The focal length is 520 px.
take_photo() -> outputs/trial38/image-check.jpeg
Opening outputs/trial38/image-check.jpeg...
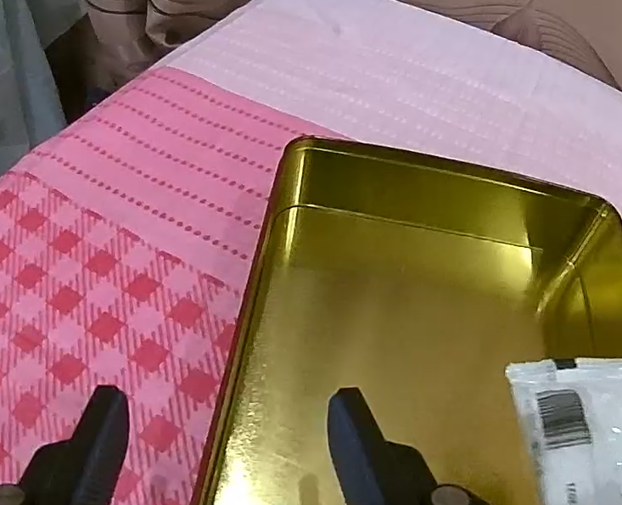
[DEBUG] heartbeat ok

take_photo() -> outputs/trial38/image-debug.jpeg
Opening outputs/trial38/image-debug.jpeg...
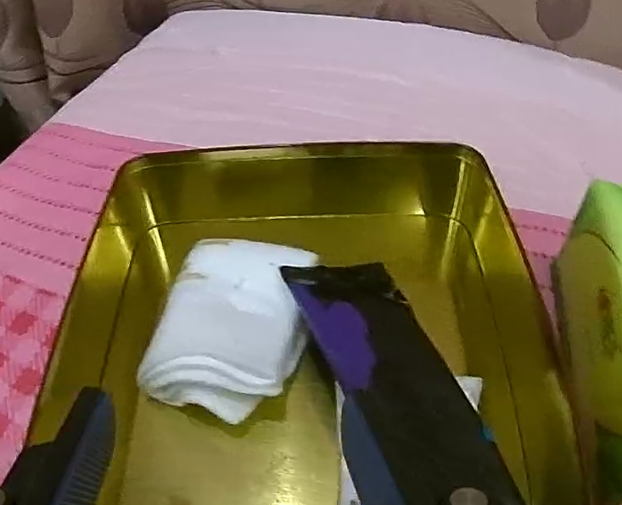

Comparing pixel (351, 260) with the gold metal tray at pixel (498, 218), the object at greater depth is pixel (351, 260).
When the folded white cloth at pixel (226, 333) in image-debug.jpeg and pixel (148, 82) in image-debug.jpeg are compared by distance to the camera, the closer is the folded white cloth at pixel (226, 333) in image-debug.jpeg.
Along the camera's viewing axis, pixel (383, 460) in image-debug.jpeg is 3.5 inches out.
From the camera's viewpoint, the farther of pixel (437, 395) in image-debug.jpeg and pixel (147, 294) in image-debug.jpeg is pixel (147, 294) in image-debug.jpeg.
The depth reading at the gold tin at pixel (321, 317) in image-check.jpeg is 9.2 inches.
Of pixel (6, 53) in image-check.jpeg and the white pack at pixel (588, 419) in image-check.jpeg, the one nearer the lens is the white pack at pixel (588, 419) in image-check.jpeg.
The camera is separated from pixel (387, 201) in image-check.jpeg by 10.4 inches.
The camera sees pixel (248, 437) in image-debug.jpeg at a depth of 7.7 inches.
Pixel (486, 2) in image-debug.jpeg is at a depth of 16.1 inches.
